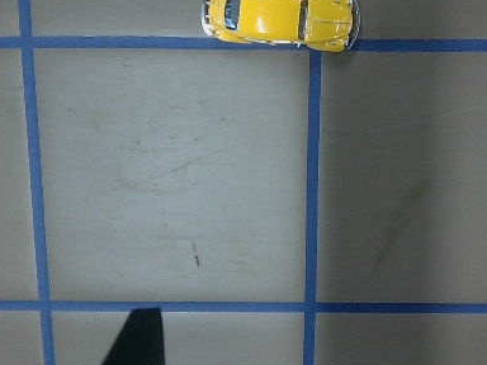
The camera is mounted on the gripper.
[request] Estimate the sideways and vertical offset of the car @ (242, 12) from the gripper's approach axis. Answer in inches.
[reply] You'd move 2.1 in left and 3.9 in up.
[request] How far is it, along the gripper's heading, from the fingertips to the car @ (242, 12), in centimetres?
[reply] Still 30.0 cm.
